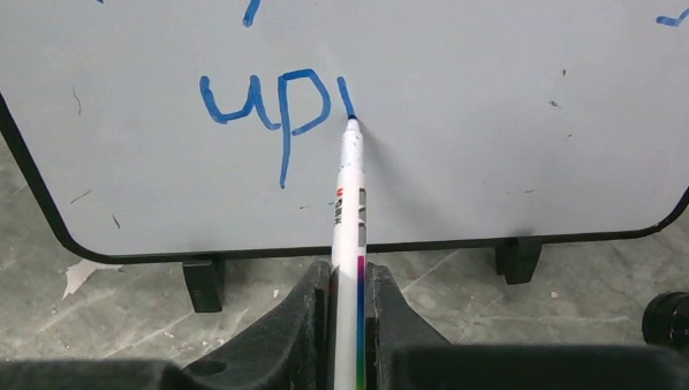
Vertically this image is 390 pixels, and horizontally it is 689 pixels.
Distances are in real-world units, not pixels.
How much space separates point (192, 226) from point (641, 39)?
0.642ft

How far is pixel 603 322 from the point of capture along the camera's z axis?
27.2 cm

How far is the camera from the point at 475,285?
0.886ft

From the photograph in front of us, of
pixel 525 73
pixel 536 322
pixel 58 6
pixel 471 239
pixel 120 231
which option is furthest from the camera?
pixel 536 322

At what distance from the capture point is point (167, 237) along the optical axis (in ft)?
0.748

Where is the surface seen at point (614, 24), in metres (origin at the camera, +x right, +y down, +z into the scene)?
(0.097, -0.061, 0.175)

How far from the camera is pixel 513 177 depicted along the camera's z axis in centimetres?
22.0

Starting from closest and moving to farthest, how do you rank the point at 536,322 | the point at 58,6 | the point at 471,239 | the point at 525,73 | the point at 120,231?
the point at 58,6, the point at 525,73, the point at 120,231, the point at 471,239, the point at 536,322

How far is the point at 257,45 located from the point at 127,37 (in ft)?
0.138

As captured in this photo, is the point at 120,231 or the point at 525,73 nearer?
the point at 525,73

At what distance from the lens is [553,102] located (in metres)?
0.195

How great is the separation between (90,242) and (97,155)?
0.050 m

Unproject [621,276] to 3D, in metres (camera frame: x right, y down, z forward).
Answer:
(0.161, 0.047, 0.278)

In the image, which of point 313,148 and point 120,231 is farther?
point 120,231

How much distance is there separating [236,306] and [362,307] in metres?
0.160

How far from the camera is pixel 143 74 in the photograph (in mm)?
178

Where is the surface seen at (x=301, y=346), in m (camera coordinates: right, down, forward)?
(-0.008, 0.027, 0.087)

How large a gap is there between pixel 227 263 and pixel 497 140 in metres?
0.148

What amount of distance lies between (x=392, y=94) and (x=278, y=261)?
0.117 metres

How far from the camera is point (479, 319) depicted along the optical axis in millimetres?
266

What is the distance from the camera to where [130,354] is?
0.814 feet

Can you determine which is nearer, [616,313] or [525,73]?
[525,73]

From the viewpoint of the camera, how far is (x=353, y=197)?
6.30 inches
